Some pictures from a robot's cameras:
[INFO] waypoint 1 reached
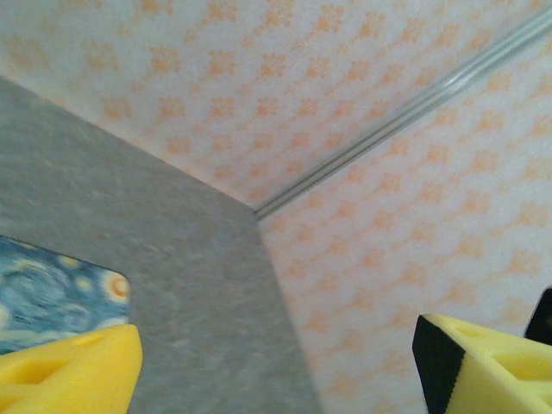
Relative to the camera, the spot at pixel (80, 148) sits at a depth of 511 millimetres.
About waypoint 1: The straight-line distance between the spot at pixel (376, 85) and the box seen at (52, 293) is 710 millimetres.
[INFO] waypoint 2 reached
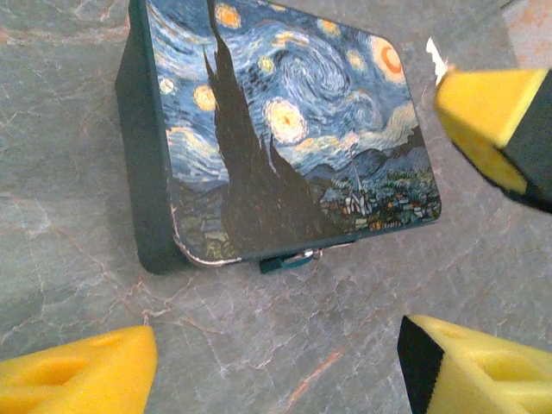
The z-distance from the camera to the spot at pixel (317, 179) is 162 millimetres.
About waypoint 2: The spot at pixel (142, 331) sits 87 millimetres from the camera.
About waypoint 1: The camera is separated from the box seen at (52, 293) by 281 millimetres.
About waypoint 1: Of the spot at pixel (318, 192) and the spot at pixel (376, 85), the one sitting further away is the spot at pixel (318, 192).
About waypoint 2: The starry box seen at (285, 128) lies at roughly 159 millimetres from the camera.
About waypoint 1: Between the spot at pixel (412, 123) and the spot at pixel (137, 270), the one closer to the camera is the spot at pixel (137, 270).
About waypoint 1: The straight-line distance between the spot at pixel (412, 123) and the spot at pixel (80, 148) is 718 millimetres.
